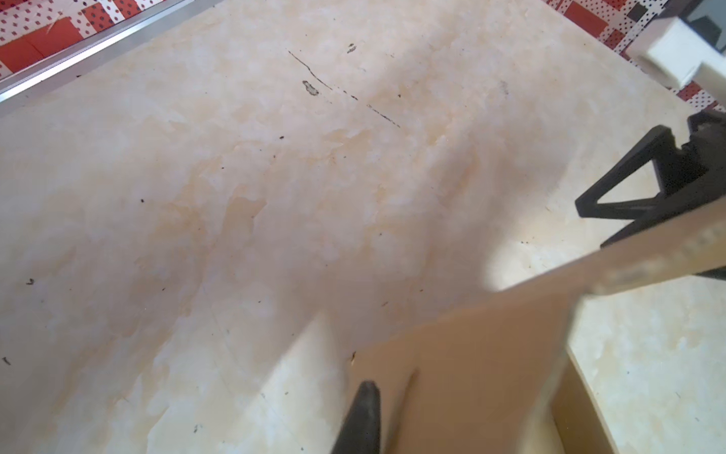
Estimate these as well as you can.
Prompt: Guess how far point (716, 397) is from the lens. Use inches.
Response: approximately 11.5 inches

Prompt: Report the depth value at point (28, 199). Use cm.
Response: approximately 28.7 centimetres

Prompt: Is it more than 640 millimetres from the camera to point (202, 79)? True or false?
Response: false

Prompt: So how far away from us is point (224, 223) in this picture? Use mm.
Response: approximately 298 millimetres

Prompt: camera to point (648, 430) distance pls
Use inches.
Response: approximately 10.9 inches

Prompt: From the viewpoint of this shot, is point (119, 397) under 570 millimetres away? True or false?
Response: true

